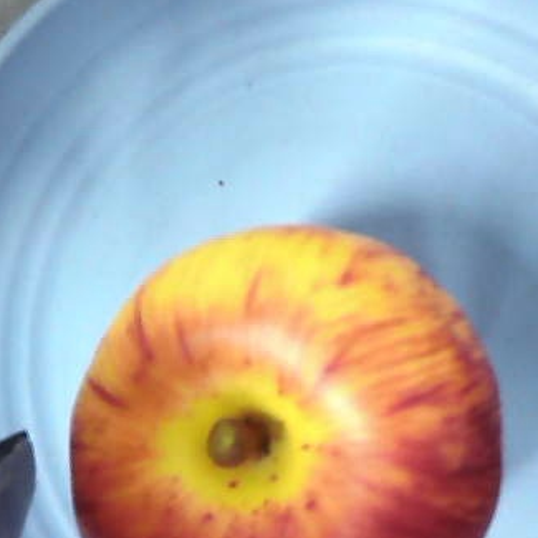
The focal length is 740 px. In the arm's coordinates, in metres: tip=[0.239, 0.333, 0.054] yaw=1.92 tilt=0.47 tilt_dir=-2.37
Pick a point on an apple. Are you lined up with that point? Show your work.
Apple: at (285, 422)
Going straight down, the gripper lands at: (300, 453)
Error right in the picture ~ 0.003 m
Error up in the picture ~ 0.008 m
Picture right, in the arm's axes = (cos(yaw), sin(yaw)) = (cos(1.92), sin(1.92)) = (-0.342, 0.940)
Picture up, in the arm's axes = (-sin(yaw), cos(yaw)) = (-0.940, -0.342)
Move = error right * picture right + error up * picture up = 0.003 * (-0.342, 0.940) + 0.008 * (-0.940, -0.342) = (-0.009, 0.000) m
New position = tip + move = (0.239, 0.333) + (-0.009, 0.000) = (0.230, 0.333) m
Length of the move = sqrt((-0.009)**2 + 0.000**2) = 0.009 m
Lined up (within 0.02 m)? 0.009 < 0.02, so yes
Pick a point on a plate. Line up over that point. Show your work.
Plate: at (495, 95)
Going straight down, the gripper lands at: (300, 453)
Error right in the picture ~ 0.035 m
Error up in the picture ~ 0.071 m
Picture right, in the arm's axes = (cos(yaw), sin(yaw)) = (cos(1.92), sin(1.92)) = (-0.342, 0.940)
Picture up, in the arm's axes = (-sin(yaw), cos(yaw)) = (-0.940, -0.342)
Move = error right * picture right + error up * picture up = 0.035 * (-0.342, 0.940) + 0.071 * (-0.940, -0.342) = (-0.079, 0.009) m
New position = tip + move = (0.239, 0.333) + (-0.079, 0.009) = (0.160, 0.342) m
Length of the move = sqrt((-0.079)**2 + 0.009**2) = 0.080 m
Lined up to begin with (within 0.02 m)? 0.080 >= 0.02, so no
